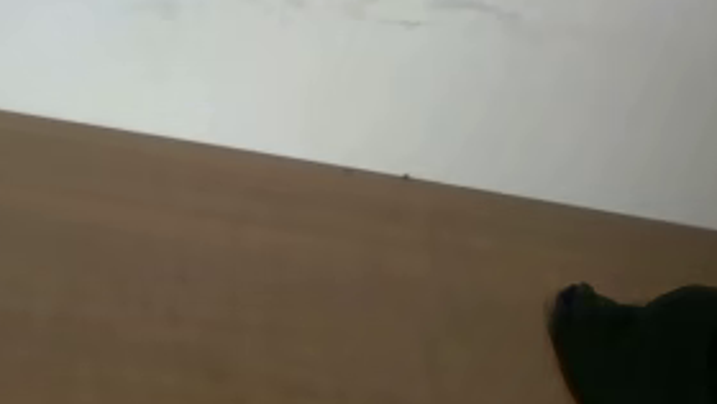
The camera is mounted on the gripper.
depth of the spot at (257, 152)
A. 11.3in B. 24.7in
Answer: B.
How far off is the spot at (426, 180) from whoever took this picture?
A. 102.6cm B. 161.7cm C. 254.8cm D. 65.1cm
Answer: D.
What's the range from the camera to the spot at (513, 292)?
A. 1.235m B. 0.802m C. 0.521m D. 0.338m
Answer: C.
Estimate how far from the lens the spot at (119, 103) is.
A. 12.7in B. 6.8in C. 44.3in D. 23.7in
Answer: D.
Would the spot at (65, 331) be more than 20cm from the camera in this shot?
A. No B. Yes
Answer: B.
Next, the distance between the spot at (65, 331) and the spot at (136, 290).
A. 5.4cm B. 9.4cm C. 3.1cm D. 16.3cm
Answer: A.
